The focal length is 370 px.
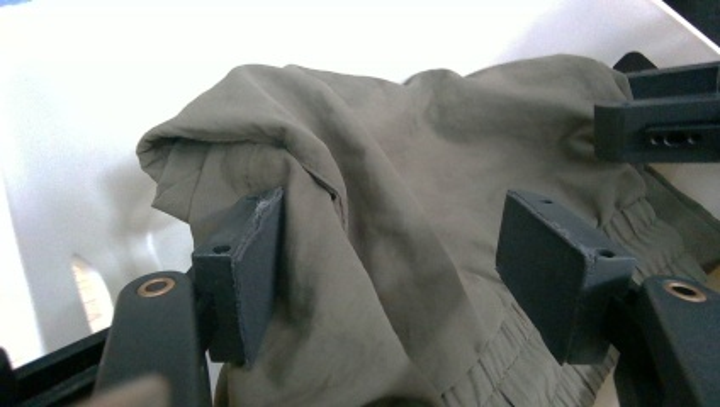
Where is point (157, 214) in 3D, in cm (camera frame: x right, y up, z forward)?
(-9.4, -0.5, 17.0)

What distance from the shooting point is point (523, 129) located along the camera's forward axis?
0.640ft

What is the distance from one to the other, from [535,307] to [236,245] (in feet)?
0.228

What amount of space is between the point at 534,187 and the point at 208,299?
0.173 meters

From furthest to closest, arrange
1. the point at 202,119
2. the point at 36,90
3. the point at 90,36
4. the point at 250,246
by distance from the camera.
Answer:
the point at 90,36 > the point at 36,90 > the point at 202,119 > the point at 250,246

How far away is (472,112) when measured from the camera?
20.2 centimetres

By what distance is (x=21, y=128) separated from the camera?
17.6 centimetres

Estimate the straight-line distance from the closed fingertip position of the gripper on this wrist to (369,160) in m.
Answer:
0.032

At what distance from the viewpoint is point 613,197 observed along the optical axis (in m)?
0.181

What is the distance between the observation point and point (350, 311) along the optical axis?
88 mm

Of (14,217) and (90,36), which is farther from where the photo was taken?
(90,36)

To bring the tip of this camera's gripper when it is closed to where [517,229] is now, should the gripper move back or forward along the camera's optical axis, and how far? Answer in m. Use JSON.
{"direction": "back", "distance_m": 0.019}

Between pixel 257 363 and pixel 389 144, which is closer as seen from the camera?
pixel 257 363

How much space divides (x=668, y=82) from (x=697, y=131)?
0.074 meters

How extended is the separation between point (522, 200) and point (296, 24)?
222 mm

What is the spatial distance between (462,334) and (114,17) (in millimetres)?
263

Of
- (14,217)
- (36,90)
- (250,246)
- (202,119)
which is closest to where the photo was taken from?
(250,246)

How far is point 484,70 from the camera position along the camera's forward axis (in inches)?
8.62

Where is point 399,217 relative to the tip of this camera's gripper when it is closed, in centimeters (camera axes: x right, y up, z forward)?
(0.5, 0.2, 2.4)

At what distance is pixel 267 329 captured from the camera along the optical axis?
3.55 inches

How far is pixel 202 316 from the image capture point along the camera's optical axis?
6.8 centimetres

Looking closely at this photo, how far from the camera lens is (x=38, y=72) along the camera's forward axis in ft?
0.633

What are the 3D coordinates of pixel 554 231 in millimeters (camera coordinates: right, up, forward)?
(42, -6, 80)

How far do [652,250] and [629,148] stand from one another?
0.266 ft

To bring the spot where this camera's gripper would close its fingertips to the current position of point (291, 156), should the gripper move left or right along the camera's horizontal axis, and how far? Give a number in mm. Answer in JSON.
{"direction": "left", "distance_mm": 28}

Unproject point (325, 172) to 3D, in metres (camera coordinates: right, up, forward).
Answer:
(-0.010, 0.009, 0.103)

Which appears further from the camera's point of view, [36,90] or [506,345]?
[36,90]
